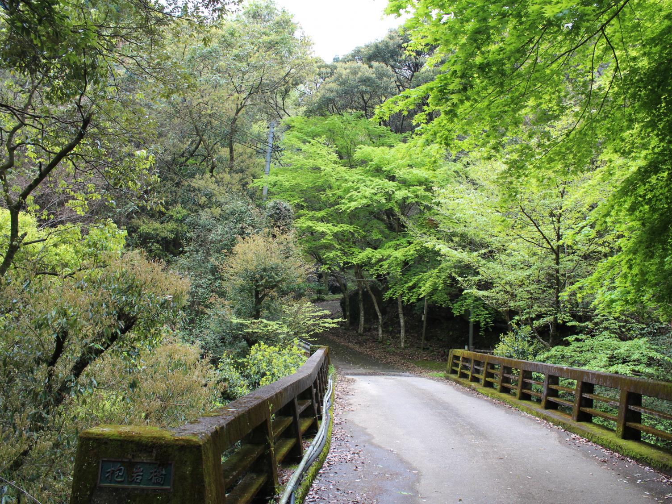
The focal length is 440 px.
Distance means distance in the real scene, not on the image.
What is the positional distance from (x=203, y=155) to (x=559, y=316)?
2078cm

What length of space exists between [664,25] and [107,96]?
692cm

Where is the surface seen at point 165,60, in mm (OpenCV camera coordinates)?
(-2411, -2718, 6326)

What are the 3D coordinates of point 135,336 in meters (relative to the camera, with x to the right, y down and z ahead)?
(-3.02, 1.27, 6.73)

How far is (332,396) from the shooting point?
9176 millimetres

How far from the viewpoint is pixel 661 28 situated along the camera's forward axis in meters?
4.10

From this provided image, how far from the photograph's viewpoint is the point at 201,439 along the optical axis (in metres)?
2.20

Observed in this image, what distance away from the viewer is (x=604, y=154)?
19.0 feet

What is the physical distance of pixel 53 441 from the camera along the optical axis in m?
5.76

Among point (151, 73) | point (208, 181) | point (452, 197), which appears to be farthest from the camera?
point (208, 181)

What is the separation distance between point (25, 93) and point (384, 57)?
75.0 ft

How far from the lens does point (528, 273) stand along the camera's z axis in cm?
1100

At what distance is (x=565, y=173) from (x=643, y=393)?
3043 millimetres

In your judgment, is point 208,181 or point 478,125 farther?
point 208,181

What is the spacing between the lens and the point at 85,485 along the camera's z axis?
6.99 feet

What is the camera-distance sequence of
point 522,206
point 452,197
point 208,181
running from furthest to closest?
point 208,181, point 452,197, point 522,206

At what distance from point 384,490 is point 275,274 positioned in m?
11.7

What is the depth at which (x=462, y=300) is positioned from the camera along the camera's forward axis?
21164mm

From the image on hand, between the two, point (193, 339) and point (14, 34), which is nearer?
point (14, 34)

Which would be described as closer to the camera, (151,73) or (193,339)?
(151,73)

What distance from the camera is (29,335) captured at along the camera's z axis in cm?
589

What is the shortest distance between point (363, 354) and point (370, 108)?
13.9 meters

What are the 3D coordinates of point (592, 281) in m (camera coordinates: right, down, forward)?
(3.70, 0.43, 6.30)
